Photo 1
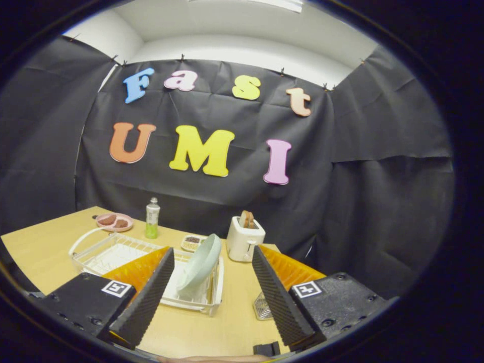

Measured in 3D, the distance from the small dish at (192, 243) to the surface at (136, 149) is 707 mm.
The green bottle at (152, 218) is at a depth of 611 mm.
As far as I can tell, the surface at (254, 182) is 938 mm from the camera.
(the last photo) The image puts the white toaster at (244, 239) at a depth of 588 mm.
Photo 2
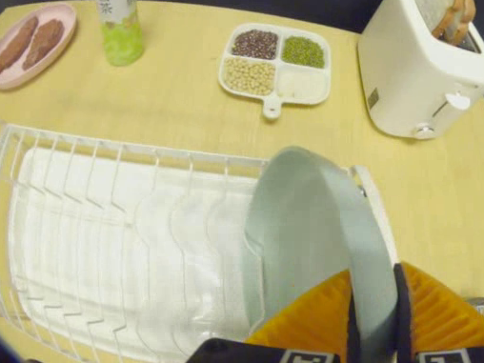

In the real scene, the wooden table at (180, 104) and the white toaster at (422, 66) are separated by 321 mm, point to point.
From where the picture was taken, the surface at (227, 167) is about 341 mm away.
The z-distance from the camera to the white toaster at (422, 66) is 273 mm.
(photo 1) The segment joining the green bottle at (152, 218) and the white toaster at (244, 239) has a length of 406 mm.
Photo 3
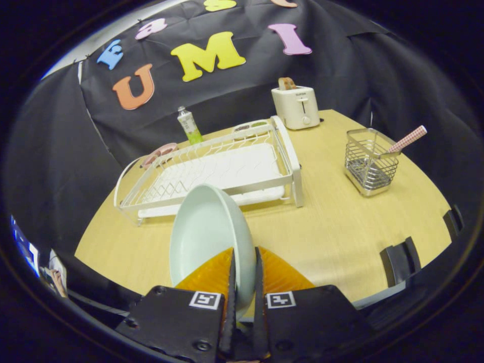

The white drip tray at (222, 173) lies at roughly 411 mm from the camera.
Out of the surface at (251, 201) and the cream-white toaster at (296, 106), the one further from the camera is the cream-white toaster at (296, 106).
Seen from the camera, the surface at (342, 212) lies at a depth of 227 mm.
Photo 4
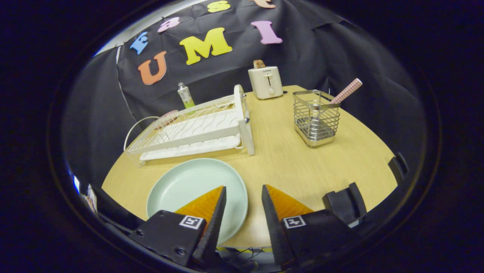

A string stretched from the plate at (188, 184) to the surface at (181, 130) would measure 291 mm.
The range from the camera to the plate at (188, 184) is 203 mm.
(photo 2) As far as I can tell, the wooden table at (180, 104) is 419 mm from the camera.
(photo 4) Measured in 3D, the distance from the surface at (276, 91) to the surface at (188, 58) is 701 mm.
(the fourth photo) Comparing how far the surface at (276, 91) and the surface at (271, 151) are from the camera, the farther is the surface at (276, 91).
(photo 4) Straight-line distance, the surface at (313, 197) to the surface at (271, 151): 133 mm.
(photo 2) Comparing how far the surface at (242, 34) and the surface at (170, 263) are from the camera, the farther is the surface at (242, 34).
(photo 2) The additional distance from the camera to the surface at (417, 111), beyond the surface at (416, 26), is 54 mm.
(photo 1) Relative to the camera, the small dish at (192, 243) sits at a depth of 660 mm.
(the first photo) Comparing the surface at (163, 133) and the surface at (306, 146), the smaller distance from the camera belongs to the surface at (163, 133).
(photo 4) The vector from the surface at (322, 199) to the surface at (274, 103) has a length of 426 mm.
